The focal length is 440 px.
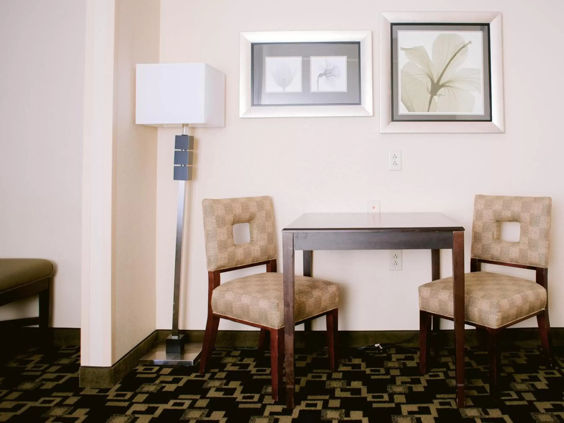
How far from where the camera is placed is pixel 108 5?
7.18 ft

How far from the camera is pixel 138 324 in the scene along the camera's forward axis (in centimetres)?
257

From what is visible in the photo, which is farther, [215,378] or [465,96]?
[465,96]

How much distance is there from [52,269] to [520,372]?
277 cm

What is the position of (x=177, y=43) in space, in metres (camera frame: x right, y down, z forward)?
(-0.67, -1.07, 2.80)

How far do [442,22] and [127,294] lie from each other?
2481 millimetres

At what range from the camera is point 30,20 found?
2.74m

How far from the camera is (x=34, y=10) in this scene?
274cm

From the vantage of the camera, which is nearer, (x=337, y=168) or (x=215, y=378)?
(x=215, y=378)

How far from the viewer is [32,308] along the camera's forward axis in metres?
2.80

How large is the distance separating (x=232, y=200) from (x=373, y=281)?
3.37ft

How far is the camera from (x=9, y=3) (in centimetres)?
274

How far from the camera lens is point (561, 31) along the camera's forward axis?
2.71 meters

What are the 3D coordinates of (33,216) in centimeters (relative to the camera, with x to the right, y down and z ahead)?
(-157, 3, 277)

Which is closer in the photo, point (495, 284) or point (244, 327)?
point (495, 284)

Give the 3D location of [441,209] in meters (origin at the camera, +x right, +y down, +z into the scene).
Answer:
(0.99, -0.01, 2.75)

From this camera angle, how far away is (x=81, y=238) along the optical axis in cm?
279

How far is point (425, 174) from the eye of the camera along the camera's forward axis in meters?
2.75

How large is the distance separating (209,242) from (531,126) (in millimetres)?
2073

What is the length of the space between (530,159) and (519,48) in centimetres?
69

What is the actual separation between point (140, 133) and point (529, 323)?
264cm
